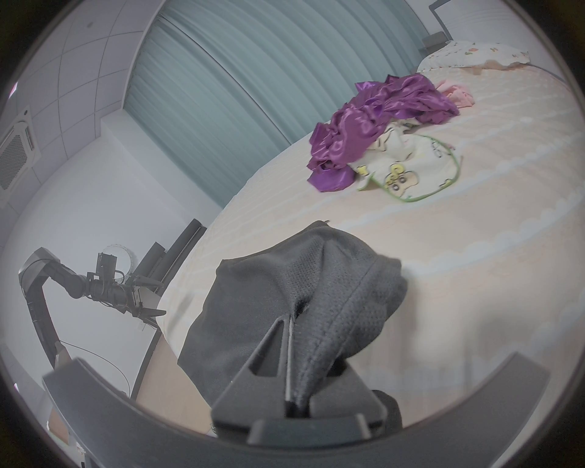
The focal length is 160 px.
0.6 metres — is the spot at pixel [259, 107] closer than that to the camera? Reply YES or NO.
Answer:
NO
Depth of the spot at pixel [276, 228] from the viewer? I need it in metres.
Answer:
Measured from the camera, the spot at pixel [276, 228] is 0.307 metres away.
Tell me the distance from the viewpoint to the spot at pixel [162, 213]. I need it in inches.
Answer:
From the viewpoint of this photo, the spot at pixel [162, 213] is 79.9 inches away.
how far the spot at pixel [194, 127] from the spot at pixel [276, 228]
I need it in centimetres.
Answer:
The distance separating the spot at pixel [194, 127] and the spot at pixel [276, 228] is roughly 216.5 centimetres.
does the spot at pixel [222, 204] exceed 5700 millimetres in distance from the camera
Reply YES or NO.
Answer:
NO
